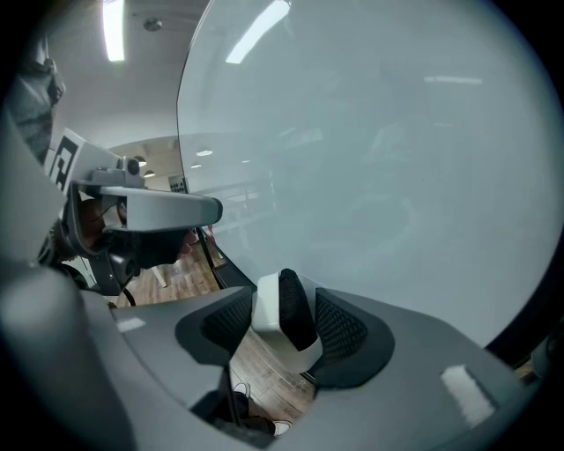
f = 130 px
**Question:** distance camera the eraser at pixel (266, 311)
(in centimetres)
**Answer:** ~8.5 centimetres.

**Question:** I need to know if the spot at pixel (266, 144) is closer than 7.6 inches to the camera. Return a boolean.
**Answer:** True

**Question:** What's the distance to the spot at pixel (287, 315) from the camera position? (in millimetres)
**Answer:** ~79 millimetres.

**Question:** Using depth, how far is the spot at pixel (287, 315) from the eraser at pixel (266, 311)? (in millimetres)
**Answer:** ~16 millimetres.

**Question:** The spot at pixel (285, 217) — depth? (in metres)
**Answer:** ~0.133 metres.

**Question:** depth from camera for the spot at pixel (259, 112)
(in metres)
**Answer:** ~0.110 metres.

